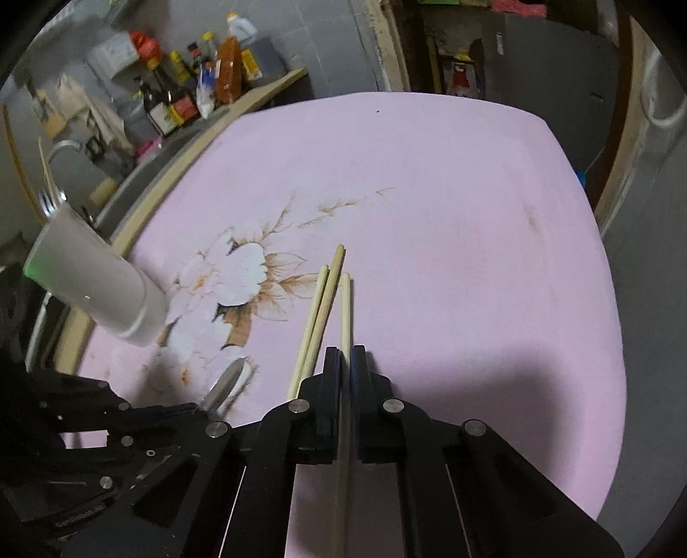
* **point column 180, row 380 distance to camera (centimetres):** 15
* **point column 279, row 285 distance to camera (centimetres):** 16
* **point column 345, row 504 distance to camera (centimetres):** 9
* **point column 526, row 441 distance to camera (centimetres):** 8
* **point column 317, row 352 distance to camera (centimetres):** 13
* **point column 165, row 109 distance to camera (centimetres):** 52
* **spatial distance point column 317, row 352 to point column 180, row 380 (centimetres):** 10
